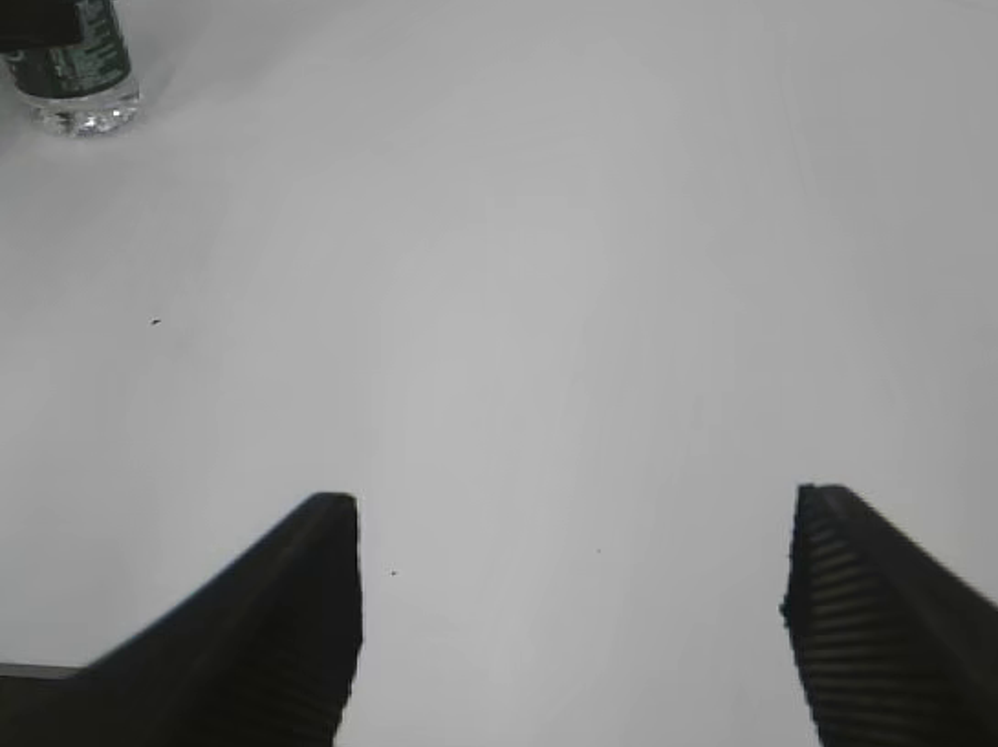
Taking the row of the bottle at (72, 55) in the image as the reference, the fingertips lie below it.
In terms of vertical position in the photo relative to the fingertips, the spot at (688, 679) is further down.
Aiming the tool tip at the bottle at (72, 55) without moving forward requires 24.4 cm left and 2.9 cm up.
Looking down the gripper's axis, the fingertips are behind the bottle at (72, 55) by 37.7 cm.
